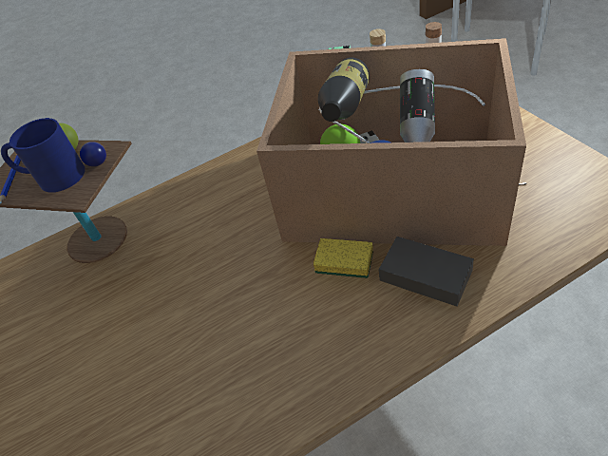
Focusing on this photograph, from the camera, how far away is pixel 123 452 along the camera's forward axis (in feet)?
2.499

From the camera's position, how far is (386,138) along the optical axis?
1.130 m

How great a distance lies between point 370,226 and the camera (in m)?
0.922

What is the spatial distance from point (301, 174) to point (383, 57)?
0.312 m

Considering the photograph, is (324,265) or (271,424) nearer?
(271,424)

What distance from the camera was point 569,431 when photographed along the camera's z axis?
1407mm

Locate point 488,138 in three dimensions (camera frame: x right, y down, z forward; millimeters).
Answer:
(373, -181, 1062)

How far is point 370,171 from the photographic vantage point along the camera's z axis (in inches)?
32.53

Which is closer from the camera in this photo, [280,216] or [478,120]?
[280,216]

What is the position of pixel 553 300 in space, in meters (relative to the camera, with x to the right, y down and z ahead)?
(0.796, 0.232, 1.679)

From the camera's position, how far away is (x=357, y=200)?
880mm

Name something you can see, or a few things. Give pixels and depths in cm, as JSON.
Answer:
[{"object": "ball", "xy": [92, 154], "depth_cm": 89.3}, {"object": "pencil", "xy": [9, 180], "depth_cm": 92.0}, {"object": "mug", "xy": [46, 157], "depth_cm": 84.3}, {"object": "box", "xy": [427, 270], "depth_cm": 85.5}]

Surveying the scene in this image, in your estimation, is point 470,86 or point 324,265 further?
point 470,86

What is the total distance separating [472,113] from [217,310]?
0.629 metres

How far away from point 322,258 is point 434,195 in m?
0.219

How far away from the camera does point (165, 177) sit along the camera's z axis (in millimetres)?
2411

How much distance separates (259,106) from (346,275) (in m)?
1.926

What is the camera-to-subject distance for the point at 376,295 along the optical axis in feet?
2.876
